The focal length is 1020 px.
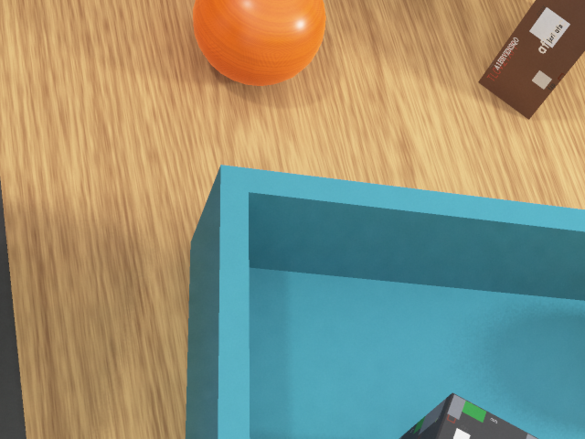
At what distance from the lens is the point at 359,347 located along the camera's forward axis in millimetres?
511

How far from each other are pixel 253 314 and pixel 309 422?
6.0 cm

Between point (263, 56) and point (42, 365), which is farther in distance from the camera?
point (263, 56)

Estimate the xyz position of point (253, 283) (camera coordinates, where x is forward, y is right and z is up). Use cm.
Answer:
(51.2, -2.0, -3.2)

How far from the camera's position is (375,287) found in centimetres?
53.0

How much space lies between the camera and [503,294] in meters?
0.549

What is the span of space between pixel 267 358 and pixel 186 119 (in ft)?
0.468

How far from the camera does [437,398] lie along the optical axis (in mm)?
508

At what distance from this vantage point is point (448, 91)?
2.016 feet

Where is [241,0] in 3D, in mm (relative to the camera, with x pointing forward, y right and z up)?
(523, -26, 112)

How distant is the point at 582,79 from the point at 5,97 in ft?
1.170

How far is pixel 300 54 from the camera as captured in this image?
54.0 centimetres

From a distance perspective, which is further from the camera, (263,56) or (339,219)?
(263,56)

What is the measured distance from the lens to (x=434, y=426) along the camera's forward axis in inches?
17.01

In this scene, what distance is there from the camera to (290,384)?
49.1 cm

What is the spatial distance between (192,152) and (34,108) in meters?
0.085

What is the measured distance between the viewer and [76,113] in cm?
53.6

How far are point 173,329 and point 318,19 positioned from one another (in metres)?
0.181

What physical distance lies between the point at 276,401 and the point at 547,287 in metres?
0.164

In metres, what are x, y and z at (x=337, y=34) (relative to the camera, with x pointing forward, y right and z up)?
(0.613, 0.027, 0.111)
